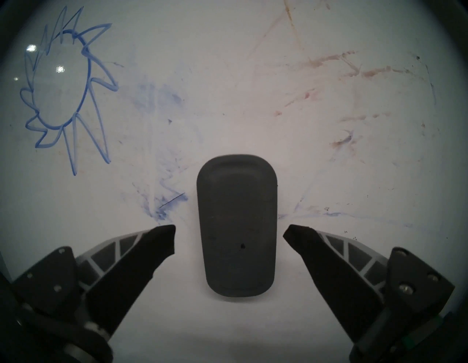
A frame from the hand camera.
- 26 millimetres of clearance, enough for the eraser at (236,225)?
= No.
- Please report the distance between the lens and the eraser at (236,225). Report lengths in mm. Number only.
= 132
